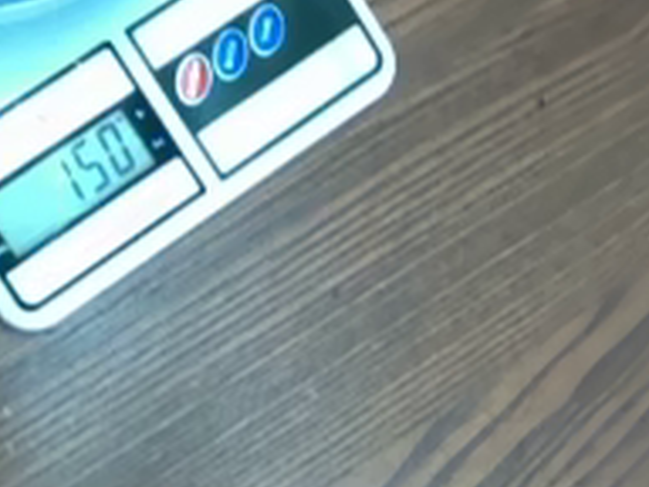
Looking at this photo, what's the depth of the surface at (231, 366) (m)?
0.353m
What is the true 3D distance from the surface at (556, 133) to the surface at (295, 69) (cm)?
10.0cm
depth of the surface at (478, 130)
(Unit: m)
0.388m
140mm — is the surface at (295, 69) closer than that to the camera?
nope
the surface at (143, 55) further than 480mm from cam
nope
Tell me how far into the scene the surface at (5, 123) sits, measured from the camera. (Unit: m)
0.316m
